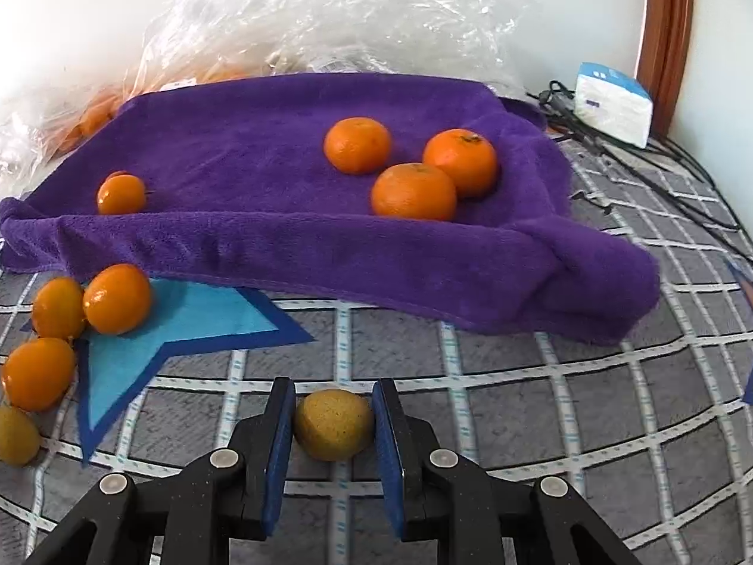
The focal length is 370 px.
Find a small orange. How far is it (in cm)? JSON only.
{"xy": [417, 189], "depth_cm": 16.0}
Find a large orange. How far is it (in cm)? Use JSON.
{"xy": [463, 154], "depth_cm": 17.5}
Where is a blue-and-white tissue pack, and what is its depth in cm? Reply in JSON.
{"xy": [612, 103], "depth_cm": 25.3}
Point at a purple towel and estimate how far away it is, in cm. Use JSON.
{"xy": [238, 138], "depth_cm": 26.8}
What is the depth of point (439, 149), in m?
0.18
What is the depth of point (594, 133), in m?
0.27
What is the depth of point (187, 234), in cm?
15.2
